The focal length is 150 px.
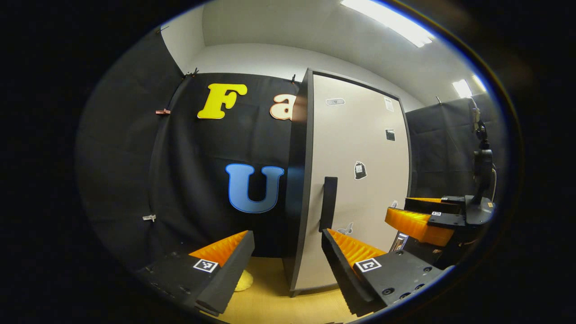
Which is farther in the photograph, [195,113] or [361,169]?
[195,113]

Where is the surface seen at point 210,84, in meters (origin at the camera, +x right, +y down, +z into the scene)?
(-0.528, -0.622, 0.755)

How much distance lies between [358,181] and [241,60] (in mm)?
1266

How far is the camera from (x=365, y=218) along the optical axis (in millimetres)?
344

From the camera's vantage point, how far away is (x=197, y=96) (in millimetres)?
728

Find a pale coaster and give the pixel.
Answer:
(244, 281)

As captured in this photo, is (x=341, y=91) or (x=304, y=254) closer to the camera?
(x=304, y=254)

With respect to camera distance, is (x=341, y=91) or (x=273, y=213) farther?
(x=273, y=213)

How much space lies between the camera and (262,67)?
882 mm

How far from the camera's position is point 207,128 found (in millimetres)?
733

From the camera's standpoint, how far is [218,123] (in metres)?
0.75

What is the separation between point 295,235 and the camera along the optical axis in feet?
1.16

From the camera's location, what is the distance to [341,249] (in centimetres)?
9.4

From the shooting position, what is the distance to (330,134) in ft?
1.14

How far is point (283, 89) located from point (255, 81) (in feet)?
0.70

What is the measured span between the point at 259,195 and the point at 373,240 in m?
0.61

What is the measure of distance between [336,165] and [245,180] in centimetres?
55.1

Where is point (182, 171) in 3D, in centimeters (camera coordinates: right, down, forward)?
(-59.8, 5.2, 66.8)
